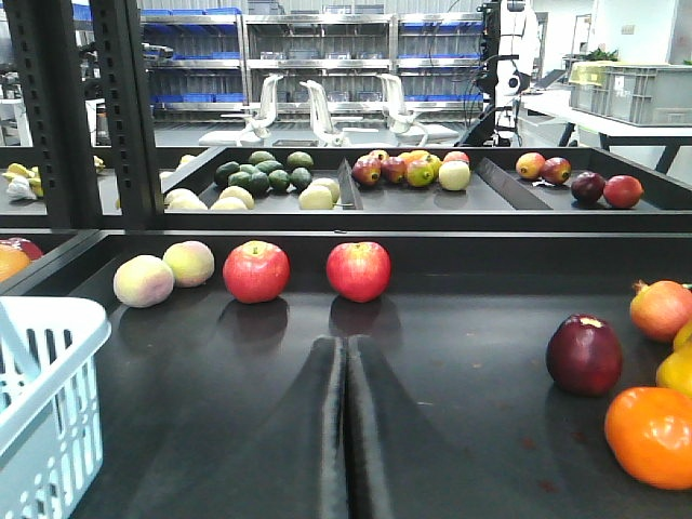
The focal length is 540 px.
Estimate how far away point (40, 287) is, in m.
0.73
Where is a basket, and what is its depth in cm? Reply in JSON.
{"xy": [51, 451], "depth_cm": 39.4}
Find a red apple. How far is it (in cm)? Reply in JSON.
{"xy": [255, 267], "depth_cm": 77.5}
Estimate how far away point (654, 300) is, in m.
0.67
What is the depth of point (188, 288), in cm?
86.8
